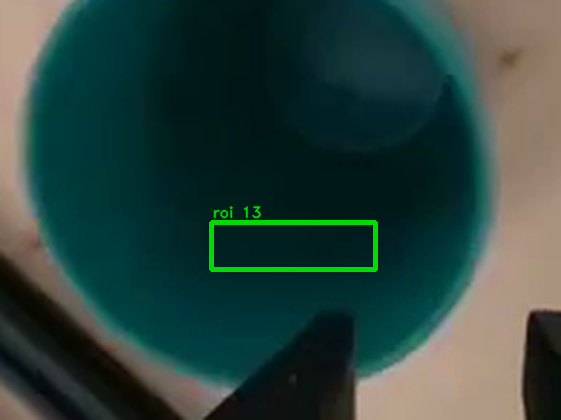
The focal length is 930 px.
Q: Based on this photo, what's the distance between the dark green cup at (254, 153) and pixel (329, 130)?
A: 24 millimetres
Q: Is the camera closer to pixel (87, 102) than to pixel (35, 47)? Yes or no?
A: Yes
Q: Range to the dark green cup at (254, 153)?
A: 229 millimetres
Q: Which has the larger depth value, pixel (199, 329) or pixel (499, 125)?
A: Pixel (499, 125)
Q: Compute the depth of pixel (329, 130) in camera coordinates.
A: 241 millimetres
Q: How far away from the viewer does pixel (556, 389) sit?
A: 90 millimetres
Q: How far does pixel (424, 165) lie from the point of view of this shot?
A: 226 millimetres
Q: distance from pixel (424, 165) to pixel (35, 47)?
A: 108 millimetres
